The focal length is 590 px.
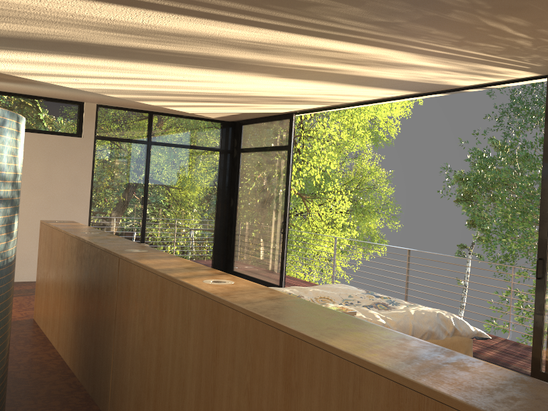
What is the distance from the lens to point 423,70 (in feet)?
12.3

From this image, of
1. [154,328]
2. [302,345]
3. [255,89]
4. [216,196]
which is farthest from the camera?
[216,196]

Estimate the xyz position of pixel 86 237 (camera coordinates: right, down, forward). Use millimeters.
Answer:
(-1388, 231, 4606)

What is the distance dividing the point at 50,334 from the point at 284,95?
2863mm

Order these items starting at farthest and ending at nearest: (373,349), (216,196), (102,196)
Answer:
(216,196) → (102,196) → (373,349)

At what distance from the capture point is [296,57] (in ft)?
9.61

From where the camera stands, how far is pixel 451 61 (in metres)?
3.37

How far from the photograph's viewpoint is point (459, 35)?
97.6 inches

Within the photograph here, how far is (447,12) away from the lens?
200 centimetres

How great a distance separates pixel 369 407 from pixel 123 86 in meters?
2.85

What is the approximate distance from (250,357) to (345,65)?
6.08ft

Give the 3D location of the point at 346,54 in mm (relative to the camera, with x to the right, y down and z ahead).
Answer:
(359, -749, 2897)

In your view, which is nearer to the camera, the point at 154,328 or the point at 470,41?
the point at 470,41

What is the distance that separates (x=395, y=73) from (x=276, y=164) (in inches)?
183

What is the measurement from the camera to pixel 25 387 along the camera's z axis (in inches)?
164

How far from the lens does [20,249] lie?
826cm

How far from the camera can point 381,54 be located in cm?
296

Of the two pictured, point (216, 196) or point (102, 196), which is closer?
point (102, 196)

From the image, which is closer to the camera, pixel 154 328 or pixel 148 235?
pixel 154 328

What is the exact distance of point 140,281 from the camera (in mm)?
3242

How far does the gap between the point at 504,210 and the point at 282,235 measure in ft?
14.5

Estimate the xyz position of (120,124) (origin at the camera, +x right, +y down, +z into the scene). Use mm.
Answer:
(-2219, -1187, 8893)

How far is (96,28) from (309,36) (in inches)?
31.6
